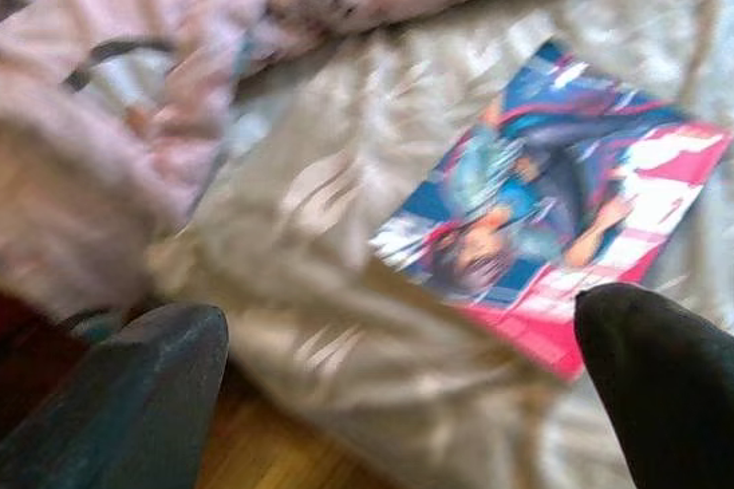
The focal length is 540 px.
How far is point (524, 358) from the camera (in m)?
0.325
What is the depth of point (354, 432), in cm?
39.0
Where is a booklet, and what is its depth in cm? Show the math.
Position in the image: (559, 196)
Opposite edges: (462, 136), (651, 260)
Size in pixels = √((651 - 462)² + (260 - 136)²) = 226 px
True size ≈ 15.3 cm
Distance = focal length × true size / size in pixels = 540 × 15.3 / 226 = 36.6 cm
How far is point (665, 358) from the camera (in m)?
0.077
